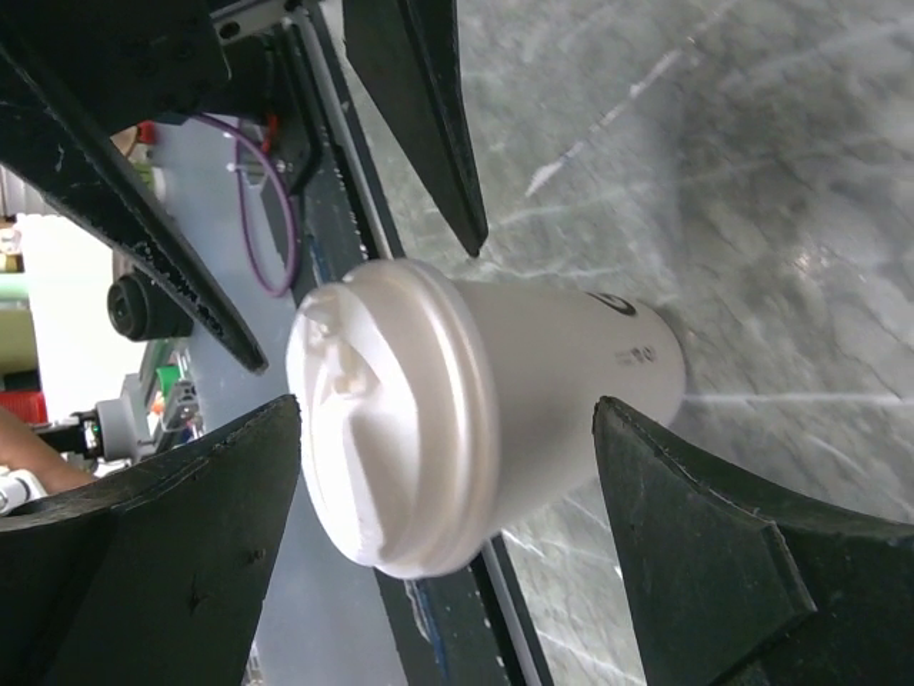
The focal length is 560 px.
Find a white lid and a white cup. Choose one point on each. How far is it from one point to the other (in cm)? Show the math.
White lid: at (389, 372), depth ≈ 13.4 cm
White cup: at (449, 393), depth ≈ 13.1 cm
Difference in the image plane ≈ 1.5 cm
Depth difference = 13.4 - 13.1 = 0.3 cm
Straight-line distance = sqrt(difference in the image plane^2 + depth difference^2) = sqrt(1.5^2 + 0.3^2) = 1.5 cm
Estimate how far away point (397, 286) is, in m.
0.144
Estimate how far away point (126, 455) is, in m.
0.973
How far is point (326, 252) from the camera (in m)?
0.421
